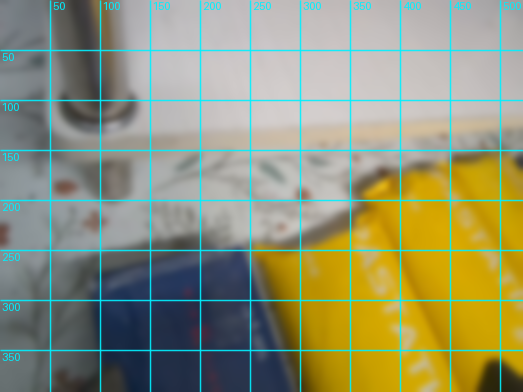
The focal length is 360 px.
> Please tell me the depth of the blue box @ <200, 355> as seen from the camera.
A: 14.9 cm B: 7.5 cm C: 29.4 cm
A
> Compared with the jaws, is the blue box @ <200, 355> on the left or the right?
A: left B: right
A
